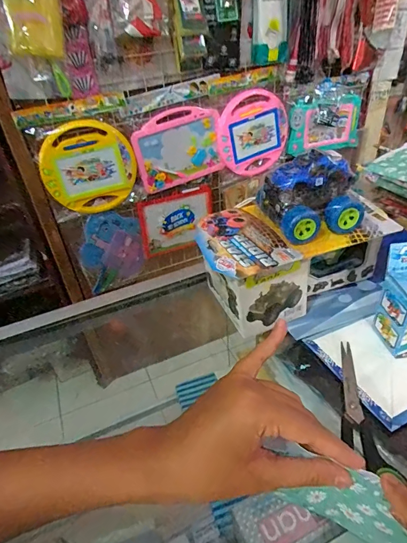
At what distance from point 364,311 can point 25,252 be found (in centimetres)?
116.0

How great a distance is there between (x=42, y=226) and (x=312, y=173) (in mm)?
1075

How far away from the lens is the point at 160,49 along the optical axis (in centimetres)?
102.1

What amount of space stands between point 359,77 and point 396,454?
1.367 metres

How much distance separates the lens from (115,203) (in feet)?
3.980

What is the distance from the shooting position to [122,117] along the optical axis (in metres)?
1.094

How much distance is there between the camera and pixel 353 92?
1320mm

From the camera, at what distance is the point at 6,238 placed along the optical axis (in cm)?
126.9

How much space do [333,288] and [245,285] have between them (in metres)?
0.157

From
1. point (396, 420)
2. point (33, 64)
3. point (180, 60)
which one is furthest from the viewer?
point (180, 60)

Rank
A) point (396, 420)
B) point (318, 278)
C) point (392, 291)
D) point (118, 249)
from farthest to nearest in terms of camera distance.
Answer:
point (118, 249)
point (318, 278)
point (392, 291)
point (396, 420)

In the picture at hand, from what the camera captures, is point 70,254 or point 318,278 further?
point 70,254

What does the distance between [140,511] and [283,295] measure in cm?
51.9

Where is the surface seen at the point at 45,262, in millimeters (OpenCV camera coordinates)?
(-577, -34, 1310)

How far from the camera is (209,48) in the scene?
3.455 ft

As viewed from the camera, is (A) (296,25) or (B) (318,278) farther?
(A) (296,25)

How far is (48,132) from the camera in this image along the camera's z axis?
3.485 ft

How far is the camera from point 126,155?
1.156 m

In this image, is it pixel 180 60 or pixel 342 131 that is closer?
pixel 180 60

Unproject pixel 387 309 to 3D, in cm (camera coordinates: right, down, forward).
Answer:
(18.9, 3.9, 36.9)

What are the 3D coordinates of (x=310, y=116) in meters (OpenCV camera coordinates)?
(0.392, -0.571, 1.322)

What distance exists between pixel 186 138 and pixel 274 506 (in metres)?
1.079

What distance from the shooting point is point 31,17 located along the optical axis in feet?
2.854
